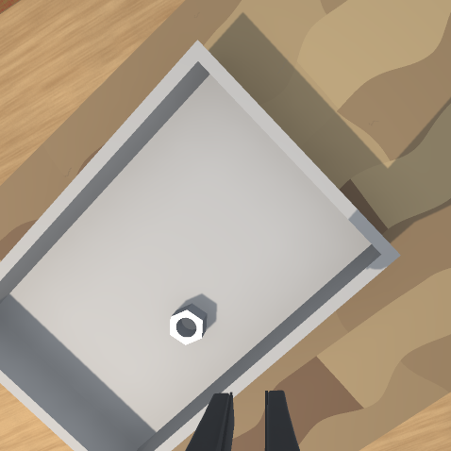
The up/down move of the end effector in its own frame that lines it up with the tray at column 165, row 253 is 35 mm up.
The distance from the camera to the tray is 215 mm.
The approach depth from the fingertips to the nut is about 86 mm.
